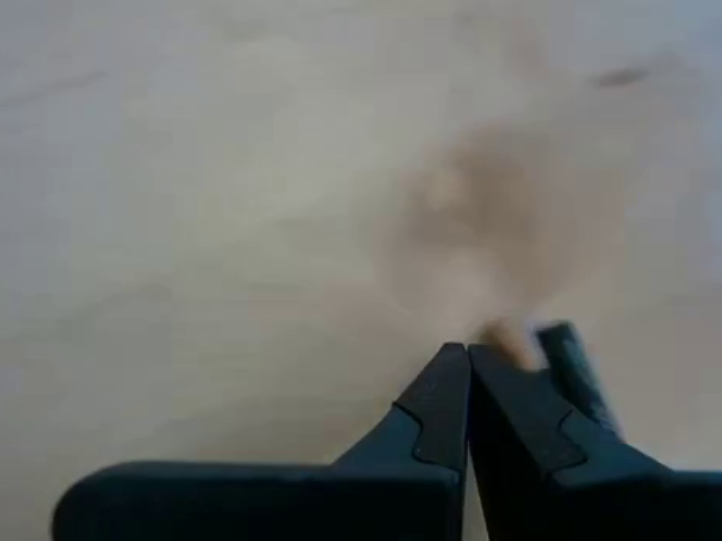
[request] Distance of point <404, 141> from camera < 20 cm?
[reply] Yes
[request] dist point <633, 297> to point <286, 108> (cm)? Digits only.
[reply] 9.9
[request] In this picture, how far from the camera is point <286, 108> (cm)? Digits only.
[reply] 12.4
